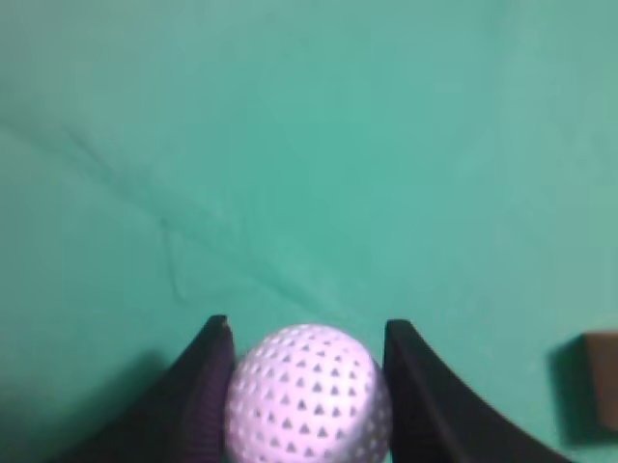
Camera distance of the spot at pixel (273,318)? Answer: 198 mm
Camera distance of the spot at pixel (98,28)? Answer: 224 mm
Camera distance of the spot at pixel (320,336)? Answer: 107 mm
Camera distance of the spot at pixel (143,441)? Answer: 67 mm
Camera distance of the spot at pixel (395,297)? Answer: 197 mm
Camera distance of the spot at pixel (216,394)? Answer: 91 mm
